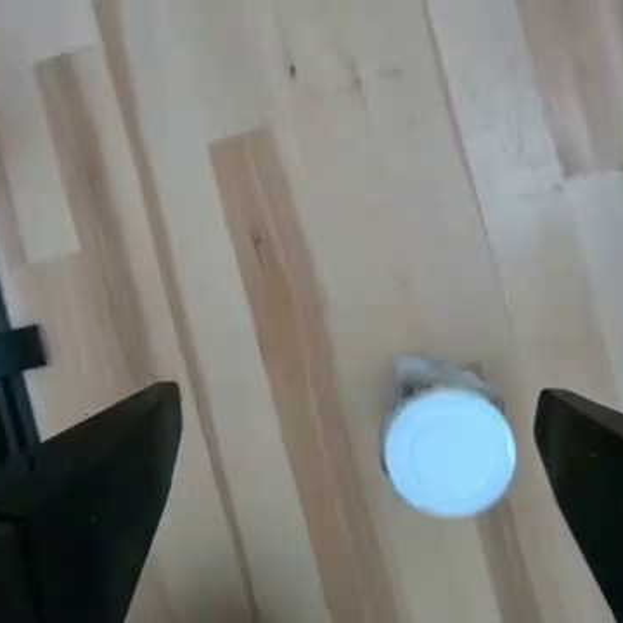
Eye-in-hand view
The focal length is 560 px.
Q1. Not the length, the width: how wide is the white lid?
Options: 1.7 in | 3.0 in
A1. 1.7 in

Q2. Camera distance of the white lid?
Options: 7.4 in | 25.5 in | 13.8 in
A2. 7.4 in

